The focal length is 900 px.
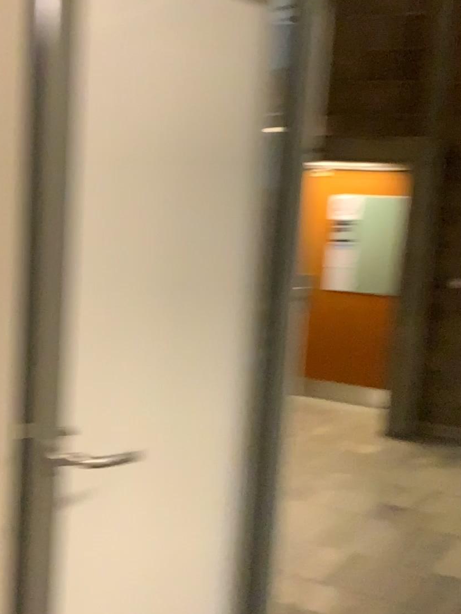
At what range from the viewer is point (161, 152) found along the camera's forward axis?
1966 mm

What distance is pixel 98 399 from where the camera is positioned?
1.93 metres

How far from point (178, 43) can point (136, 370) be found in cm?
72

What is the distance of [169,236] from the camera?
2011 millimetres

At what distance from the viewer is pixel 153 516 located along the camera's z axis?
207cm

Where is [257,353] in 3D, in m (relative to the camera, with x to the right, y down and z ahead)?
(0.07, 0.11, 2.20)

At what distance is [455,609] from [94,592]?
210cm

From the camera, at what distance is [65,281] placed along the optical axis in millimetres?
1654

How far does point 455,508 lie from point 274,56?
11.3 ft

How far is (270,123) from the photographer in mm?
2165

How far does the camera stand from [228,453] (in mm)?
2223

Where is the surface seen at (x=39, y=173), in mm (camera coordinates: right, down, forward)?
(-335, -235, 1599)

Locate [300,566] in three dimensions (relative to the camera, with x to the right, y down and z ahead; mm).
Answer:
(307, 1155, 3928)

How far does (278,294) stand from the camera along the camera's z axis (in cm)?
212

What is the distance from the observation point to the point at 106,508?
1972mm
